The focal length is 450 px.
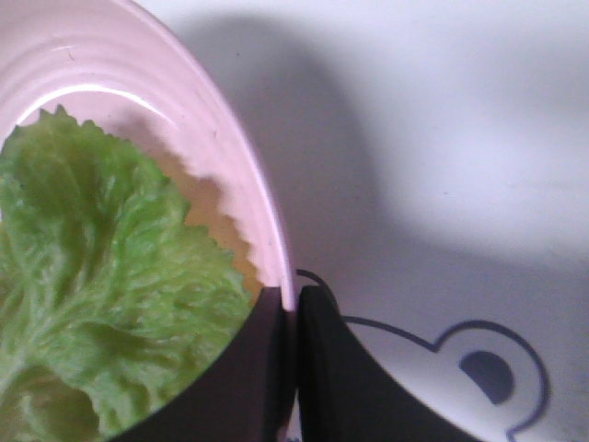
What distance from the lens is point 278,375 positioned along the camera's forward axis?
0.086 metres

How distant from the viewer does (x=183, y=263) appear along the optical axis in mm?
139

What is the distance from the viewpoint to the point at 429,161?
0.560 feet

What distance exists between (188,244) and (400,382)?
0.095m

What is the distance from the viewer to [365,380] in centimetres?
7.6

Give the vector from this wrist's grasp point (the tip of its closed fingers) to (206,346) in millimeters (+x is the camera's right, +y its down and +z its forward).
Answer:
(-26, 10, 13)

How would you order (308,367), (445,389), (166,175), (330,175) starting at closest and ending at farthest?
(308,367)
(166,175)
(445,389)
(330,175)

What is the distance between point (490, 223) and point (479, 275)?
0.74 inches

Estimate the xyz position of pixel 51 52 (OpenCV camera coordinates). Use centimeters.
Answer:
(-8.7, -5.5, 16.4)

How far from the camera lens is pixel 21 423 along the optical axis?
14.5 cm

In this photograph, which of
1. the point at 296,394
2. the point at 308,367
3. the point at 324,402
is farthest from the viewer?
the point at 296,394

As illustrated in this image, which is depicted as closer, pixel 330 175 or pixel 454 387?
pixel 454 387

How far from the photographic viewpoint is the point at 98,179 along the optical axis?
5.63 inches

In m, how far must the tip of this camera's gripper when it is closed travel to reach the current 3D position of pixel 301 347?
0.018

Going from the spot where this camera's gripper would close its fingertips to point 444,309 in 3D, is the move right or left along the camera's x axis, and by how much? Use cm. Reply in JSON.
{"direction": "right", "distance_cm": 5.3}

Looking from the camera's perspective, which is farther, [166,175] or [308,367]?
[166,175]

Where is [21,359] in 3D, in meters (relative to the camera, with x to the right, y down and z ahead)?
(-0.086, 0.048, 0.145)

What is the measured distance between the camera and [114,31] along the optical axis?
0.465ft

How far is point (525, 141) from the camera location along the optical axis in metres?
0.158

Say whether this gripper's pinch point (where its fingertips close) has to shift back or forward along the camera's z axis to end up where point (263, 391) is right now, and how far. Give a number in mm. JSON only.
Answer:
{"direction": "back", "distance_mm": 49}

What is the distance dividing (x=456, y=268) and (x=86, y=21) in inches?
5.87

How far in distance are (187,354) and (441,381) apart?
0.298 feet

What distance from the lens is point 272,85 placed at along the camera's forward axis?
199mm

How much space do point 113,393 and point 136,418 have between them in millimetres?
15

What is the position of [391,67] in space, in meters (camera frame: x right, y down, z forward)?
(0.038, -0.055, 0.178)

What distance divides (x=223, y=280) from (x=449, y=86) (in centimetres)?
10.8

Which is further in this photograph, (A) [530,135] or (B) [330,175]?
(B) [330,175]
